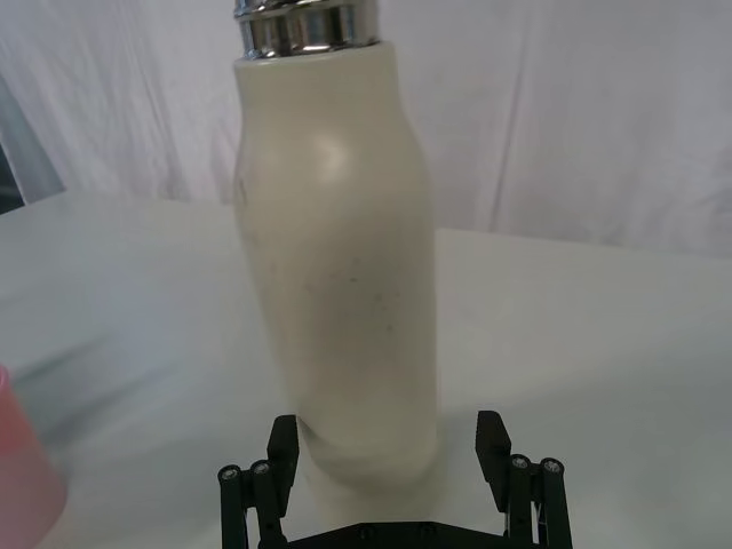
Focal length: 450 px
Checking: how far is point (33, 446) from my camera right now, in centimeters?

21.5 cm

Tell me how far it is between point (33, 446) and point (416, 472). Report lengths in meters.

0.184 m

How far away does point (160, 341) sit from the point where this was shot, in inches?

14.2 in

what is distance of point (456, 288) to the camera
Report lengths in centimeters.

38.7 cm

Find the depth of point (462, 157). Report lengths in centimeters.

49.9 cm

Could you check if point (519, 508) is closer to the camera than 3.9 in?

nope

